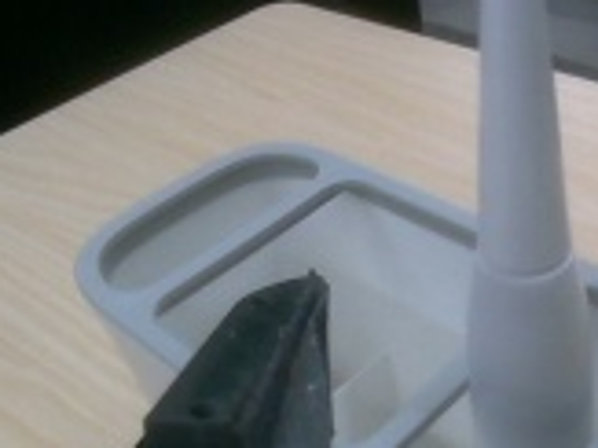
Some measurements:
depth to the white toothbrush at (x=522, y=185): 119 mm
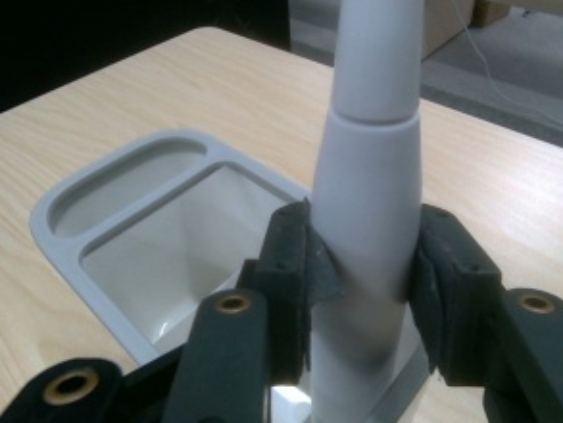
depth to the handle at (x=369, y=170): 80 mm
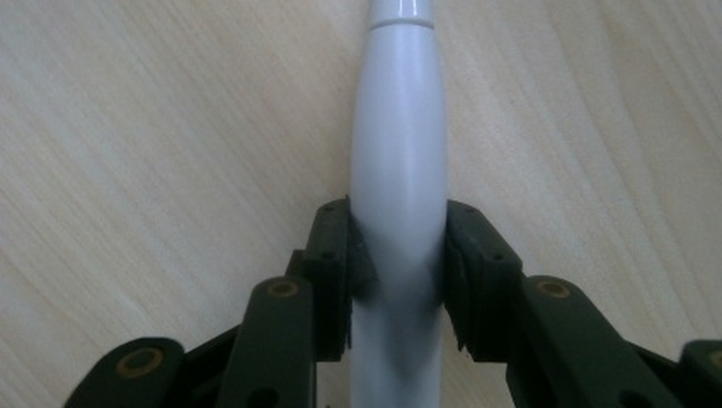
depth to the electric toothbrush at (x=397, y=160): 82 mm
